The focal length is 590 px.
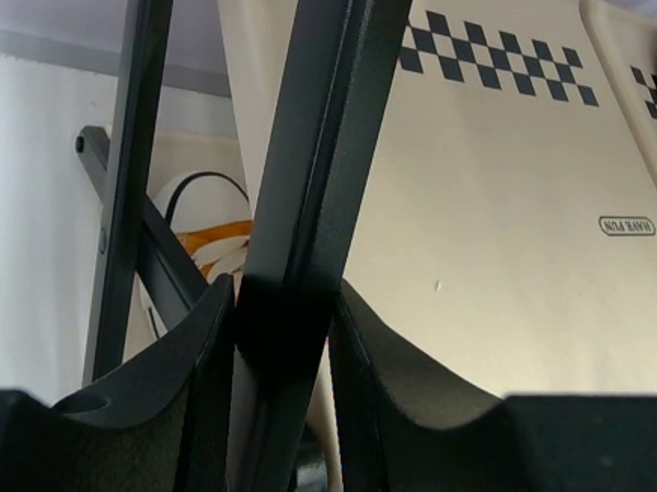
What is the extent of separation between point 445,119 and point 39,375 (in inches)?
10.36

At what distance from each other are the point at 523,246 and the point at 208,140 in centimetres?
27.6

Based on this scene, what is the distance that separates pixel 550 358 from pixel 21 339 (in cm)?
28.2

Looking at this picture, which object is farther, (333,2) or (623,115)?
(623,115)

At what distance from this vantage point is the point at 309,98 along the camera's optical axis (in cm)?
12.0

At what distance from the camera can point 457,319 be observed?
0.206 metres

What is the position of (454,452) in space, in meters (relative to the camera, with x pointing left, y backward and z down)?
(-0.010, -0.047, 0.016)

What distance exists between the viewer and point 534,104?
286mm

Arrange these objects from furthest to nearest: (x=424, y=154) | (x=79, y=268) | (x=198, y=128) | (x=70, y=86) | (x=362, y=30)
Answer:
(x=198, y=128), (x=70, y=86), (x=79, y=268), (x=424, y=154), (x=362, y=30)

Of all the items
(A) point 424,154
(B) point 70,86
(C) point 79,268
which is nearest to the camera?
(A) point 424,154

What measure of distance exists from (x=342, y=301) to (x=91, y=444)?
0.086m

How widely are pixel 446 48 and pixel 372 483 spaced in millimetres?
230

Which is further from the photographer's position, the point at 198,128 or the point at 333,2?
the point at 198,128

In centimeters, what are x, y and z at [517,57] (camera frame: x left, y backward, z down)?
(-9.4, -29.5, -9.4)

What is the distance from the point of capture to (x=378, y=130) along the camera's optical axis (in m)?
0.121

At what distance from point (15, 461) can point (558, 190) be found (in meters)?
0.266

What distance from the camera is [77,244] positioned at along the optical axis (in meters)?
0.371

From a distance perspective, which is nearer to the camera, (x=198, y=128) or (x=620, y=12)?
(x=620, y=12)

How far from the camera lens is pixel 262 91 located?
0.193 meters

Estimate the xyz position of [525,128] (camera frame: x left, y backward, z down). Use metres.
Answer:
(-0.090, -0.275, -0.054)

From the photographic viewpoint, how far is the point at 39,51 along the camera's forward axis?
15.81 inches

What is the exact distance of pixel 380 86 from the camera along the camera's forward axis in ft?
0.384

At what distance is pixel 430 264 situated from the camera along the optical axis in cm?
21.0
